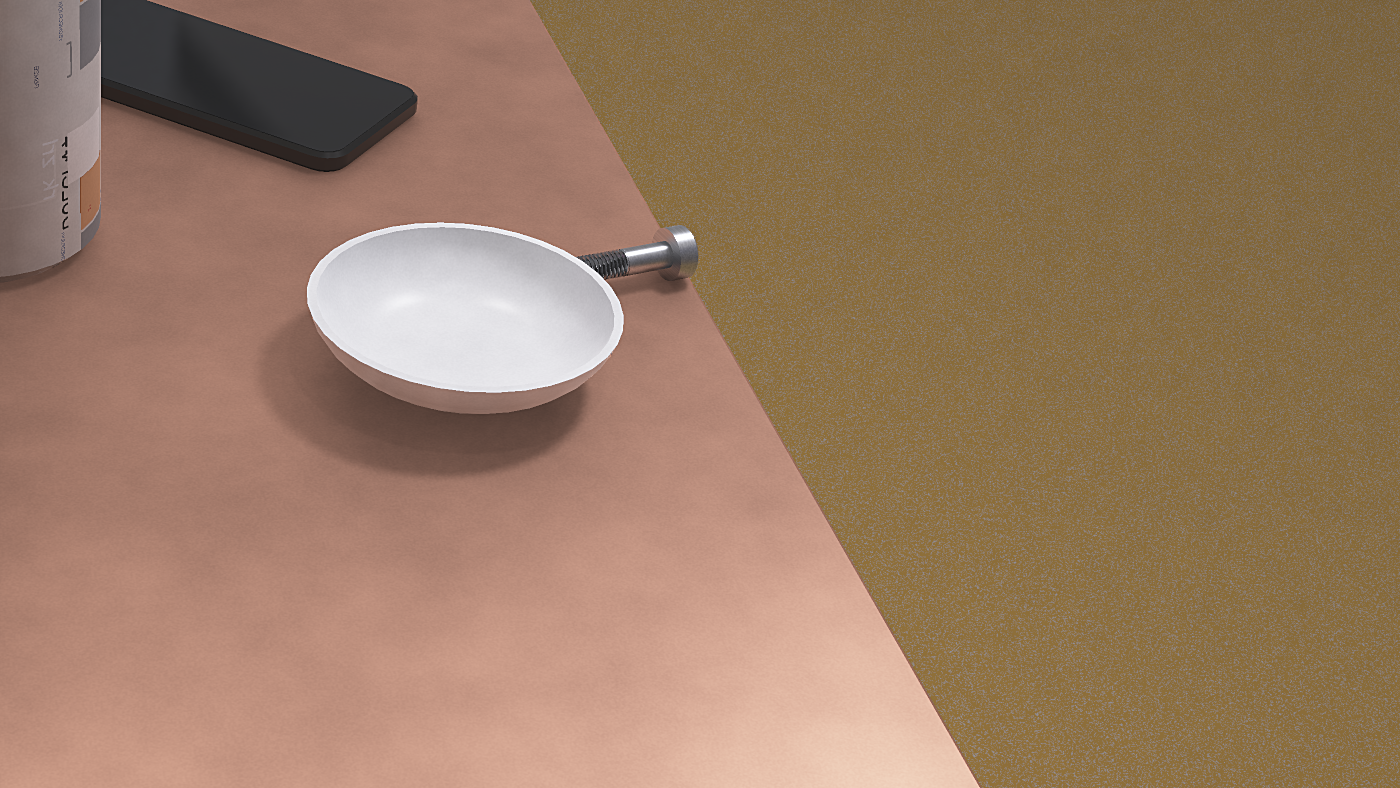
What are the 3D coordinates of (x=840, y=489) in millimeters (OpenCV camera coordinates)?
(138, 94, 2025)

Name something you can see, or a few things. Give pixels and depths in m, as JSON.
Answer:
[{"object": "bowl", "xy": [464, 316], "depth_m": 0.685}, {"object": "phone", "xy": [245, 86], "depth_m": 0.786}]

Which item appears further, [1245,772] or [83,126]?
[1245,772]

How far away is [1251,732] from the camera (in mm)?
1820

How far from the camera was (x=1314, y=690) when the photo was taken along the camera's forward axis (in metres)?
1.883

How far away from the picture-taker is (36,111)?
2.075ft

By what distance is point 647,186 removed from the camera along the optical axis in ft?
8.141

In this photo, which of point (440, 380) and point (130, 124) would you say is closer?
point (440, 380)

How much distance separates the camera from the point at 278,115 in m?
0.771

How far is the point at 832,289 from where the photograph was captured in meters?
2.348

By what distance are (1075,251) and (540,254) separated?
1.903 metres

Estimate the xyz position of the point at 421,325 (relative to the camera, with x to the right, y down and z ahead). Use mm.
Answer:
(-91, -22, 676)

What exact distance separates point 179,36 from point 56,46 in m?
0.189

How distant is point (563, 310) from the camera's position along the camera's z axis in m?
0.684

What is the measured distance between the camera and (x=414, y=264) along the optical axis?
68.9cm

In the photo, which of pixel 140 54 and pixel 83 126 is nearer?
pixel 83 126

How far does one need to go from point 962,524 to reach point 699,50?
1049mm

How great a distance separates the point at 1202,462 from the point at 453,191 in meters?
1.547
